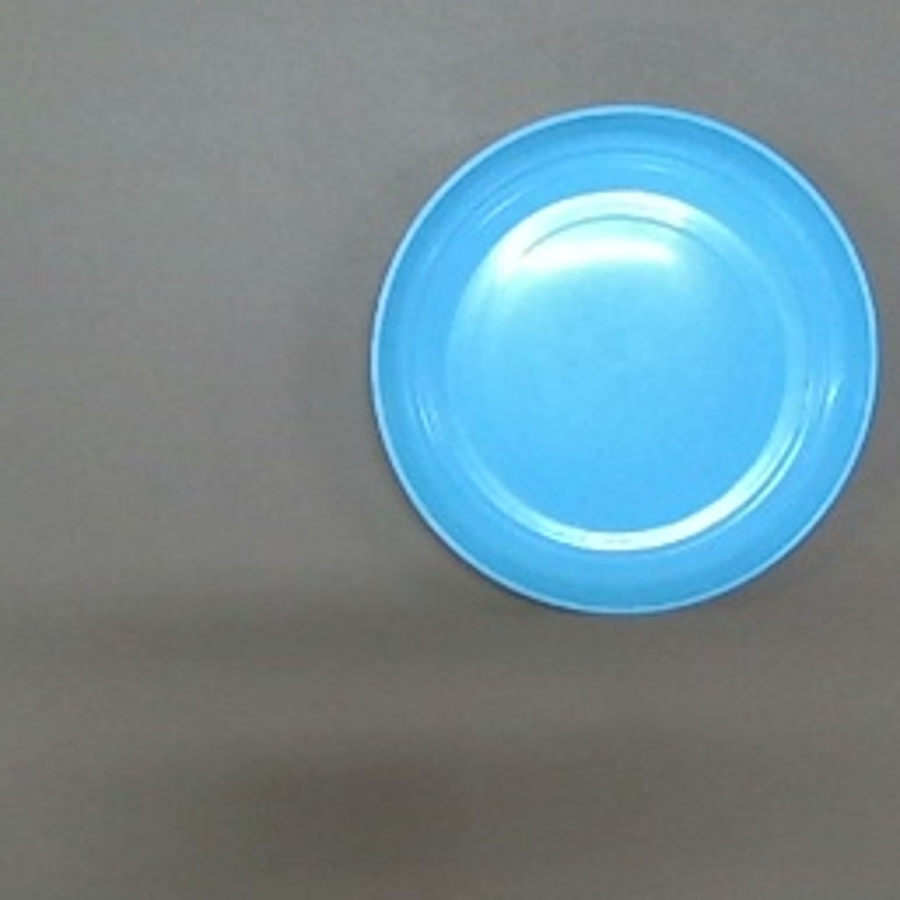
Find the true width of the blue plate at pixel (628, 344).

I'd say 0.198 m.

